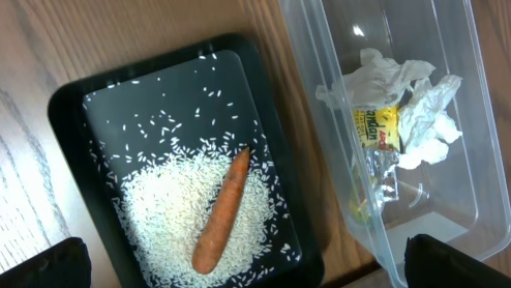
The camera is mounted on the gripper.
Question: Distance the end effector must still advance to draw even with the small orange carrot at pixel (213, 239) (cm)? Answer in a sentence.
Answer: Projected onto the approach axis, the distance from the fingertips to the small orange carrot at pixel (213, 239) comes to 17.7 cm.

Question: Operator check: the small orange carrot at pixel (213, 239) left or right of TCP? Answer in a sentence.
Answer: Aligning the TCP with the small orange carrot at pixel (213, 239) requires a shift to the left.

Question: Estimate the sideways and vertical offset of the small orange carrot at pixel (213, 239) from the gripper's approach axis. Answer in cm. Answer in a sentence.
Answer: Aligning the claw with the small orange carrot at pixel (213, 239) in the tool frame takes 2.9 cm left and 16.2 cm down.

